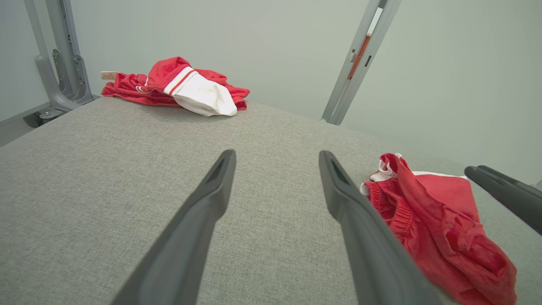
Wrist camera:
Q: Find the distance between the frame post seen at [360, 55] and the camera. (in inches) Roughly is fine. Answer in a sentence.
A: From the viewpoint of this photo, the frame post seen at [360, 55] is 26 inches away.
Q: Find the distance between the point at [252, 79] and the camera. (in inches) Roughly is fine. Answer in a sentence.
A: From the viewpoint of this photo, the point at [252, 79] is 30 inches away.
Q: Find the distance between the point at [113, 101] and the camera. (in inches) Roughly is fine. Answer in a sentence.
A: From the viewpoint of this photo, the point at [113, 101] is 14 inches away.
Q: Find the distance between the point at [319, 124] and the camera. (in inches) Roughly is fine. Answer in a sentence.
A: From the viewpoint of this photo, the point at [319, 124] is 18 inches away.
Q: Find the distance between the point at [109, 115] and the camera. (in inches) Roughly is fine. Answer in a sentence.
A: From the viewpoint of this photo, the point at [109, 115] is 12 inches away.
